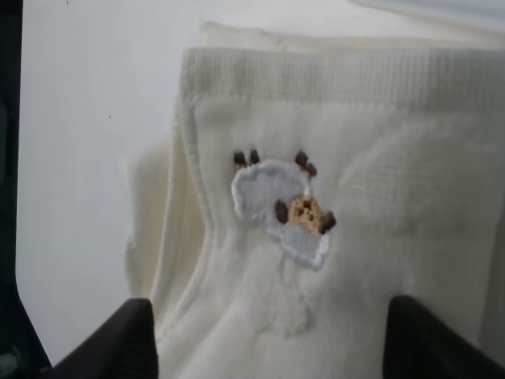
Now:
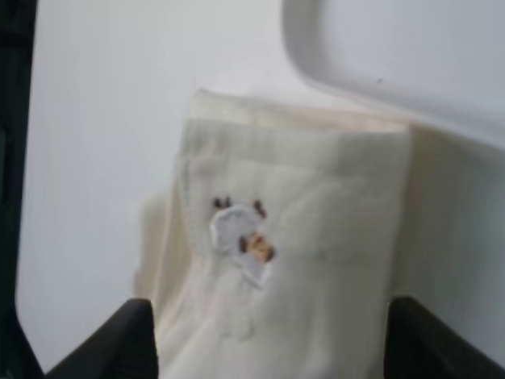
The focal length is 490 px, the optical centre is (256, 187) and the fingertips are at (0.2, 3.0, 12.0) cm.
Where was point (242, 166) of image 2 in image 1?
[273, 108]
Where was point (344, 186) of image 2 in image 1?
[441, 128]
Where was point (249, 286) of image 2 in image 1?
[295, 265]
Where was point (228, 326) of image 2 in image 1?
[267, 317]
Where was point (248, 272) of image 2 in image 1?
[291, 248]
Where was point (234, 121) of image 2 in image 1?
[256, 49]
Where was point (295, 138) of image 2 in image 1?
[357, 63]
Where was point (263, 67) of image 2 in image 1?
out of view
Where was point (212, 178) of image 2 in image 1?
[229, 126]
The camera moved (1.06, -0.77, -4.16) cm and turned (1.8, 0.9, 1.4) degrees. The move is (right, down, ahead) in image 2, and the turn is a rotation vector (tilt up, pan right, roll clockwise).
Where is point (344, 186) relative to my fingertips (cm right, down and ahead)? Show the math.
Match in image 1: (441, 128)
Lens distortion: small
Without the rotation = (441, 128) rotated by (-1.8, -0.9, -1.4) degrees = (430, 139)
Disparity in x = 430 − 344 = 86 px
Pixels from centre = 430 − 256 = 174 px
Depth = (focal length × move right − pixels from centre × move ahead) / disparity = (490 × 1.06 − 174 × (-4.16)) / 86 = (519.4 − (-723.84)) / 86 = 1243.24 / 86 = 14.5 cm
Right of the camera = (x − centre x) × depth / focal length = (344 − 256) × 14.5 / 490 = 2.6 cm
Down from the camera = (y − centre y) × depth / focal length = (186 − 187) × 14.5 / 490 = 0.0 cm
Offset = (right, down, depth) − fingertips = (2.6, 0.0, 14.5) − (0.2, 3.0, 12.0) = (2.4, -3.0, 2.5) cm
Would the fingertips close on that exact spot? no
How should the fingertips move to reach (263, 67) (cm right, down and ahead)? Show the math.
Match in image 1: out of view, so can't triangulate
Estimated depth ≈ 21.8 cm
Right of the camera = (x − centre x) × depth / focal length = (263 − 256) × 21.8 / 490 = 0.3 cm
Down from the camera = (y − centre y) × depth / focal length = (67 − 187) × 21.8 / 490 = -5.3 cm
Offset = (right, down, depth) − fingertips = (0.3, -5.3, 21.8) − (0.2, 3.0, 12.0) = (0.1, -8.3, 9.8) cm
Would the fingertips close on that exact spot? no
